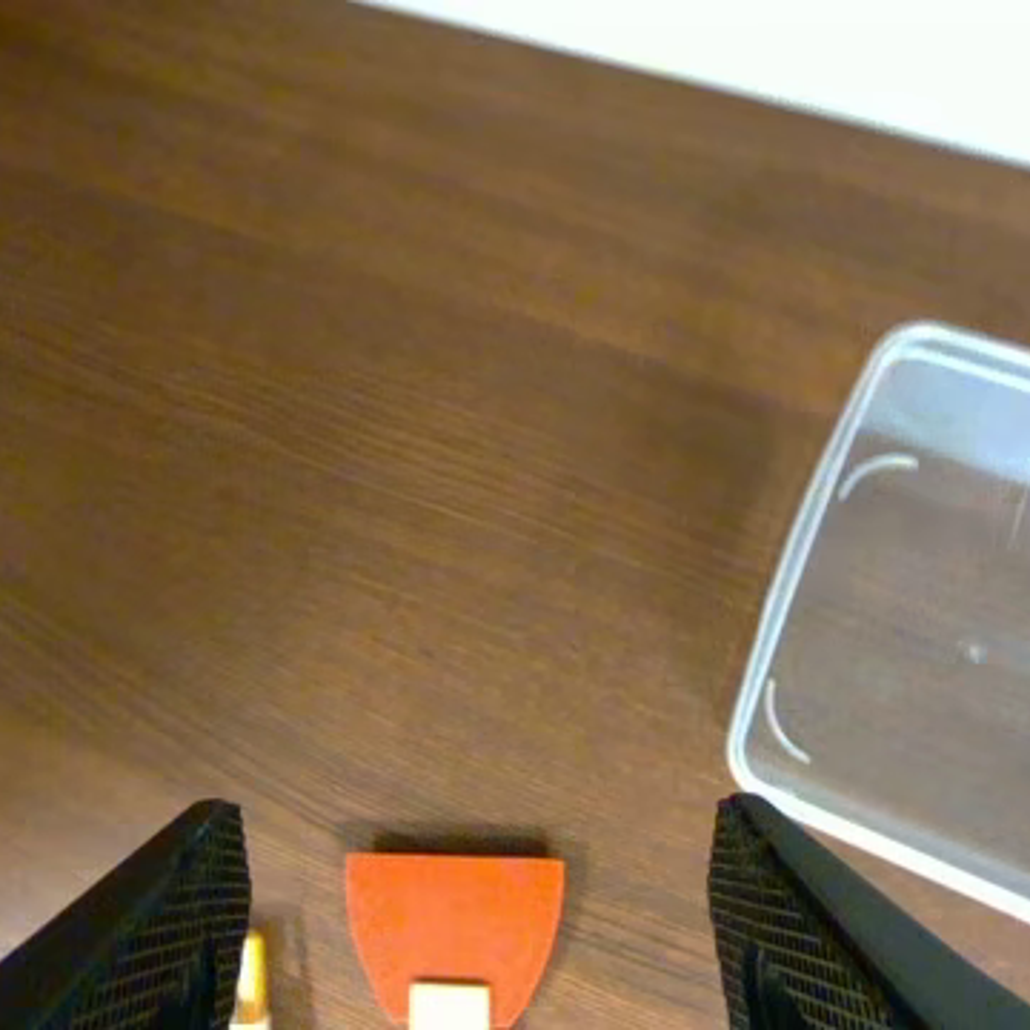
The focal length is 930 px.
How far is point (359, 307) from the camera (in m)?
0.49
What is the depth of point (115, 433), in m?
0.49
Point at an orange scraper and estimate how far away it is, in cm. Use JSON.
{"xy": [456, 911], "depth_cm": 40.9}
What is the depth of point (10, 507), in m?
0.49
